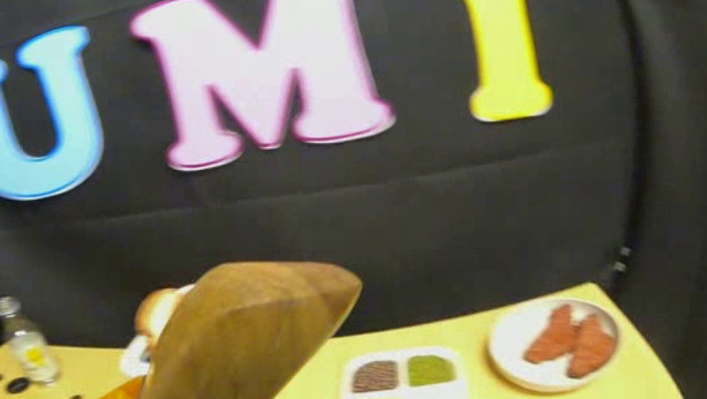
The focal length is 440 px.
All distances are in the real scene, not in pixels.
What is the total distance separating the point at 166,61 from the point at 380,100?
353 mm

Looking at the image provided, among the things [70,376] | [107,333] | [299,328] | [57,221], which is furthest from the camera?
[107,333]

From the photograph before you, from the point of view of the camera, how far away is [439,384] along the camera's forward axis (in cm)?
54.0

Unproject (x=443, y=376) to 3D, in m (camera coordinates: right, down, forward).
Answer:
(0.148, 0.269, 0.554)

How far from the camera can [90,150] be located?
0.618m

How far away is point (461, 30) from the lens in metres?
0.693

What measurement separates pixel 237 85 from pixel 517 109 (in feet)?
1.672

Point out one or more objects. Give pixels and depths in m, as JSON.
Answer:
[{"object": "wooden spoon", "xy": [226, 361], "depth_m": 0.072}]

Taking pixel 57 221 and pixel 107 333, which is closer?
pixel 57 221

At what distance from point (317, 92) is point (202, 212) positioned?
294 mm

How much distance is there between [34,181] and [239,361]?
2.486 feet

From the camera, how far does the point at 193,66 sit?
0.615 meters

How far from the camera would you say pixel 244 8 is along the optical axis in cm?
60.6

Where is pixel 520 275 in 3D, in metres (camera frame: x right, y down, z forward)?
(0.370, 0.174, 0.860)

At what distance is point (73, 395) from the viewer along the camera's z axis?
52.7cm

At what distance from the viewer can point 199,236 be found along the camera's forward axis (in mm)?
700

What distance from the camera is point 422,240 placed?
783 millimetres

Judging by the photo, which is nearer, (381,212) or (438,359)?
(438,359)
